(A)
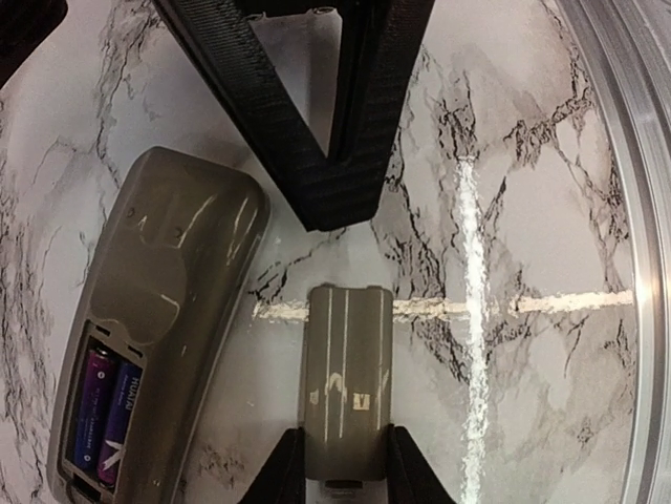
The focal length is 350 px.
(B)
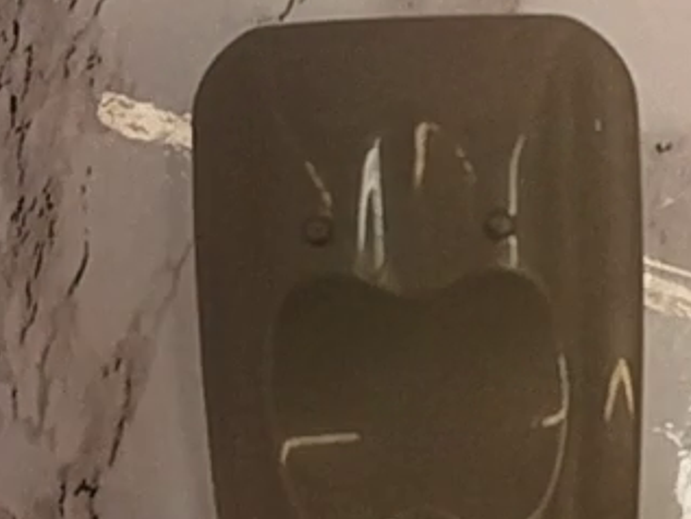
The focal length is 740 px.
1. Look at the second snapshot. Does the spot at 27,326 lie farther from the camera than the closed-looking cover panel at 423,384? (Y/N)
Y
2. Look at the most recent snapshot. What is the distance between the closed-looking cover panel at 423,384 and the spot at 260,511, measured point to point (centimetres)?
2.2 centimetres
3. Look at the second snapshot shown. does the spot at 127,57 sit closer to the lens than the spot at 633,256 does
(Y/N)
N
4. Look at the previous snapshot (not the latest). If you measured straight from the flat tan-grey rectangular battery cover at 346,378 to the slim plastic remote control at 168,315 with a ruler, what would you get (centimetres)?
5.0 centimetres
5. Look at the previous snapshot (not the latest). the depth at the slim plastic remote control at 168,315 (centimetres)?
8.3 centimetres
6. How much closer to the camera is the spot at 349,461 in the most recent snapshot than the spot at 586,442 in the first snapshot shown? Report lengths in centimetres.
2.1 centimetres
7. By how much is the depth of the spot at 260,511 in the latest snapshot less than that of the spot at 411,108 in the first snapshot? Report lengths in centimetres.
3.7 centimetres
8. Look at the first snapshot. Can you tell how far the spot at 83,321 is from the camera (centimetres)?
8.1 centimetres
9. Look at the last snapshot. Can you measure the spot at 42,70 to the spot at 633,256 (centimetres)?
8.3 centimetres
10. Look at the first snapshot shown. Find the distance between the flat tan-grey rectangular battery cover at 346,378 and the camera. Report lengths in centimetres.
9.2 centimetres
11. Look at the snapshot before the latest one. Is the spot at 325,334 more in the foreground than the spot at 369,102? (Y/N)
N
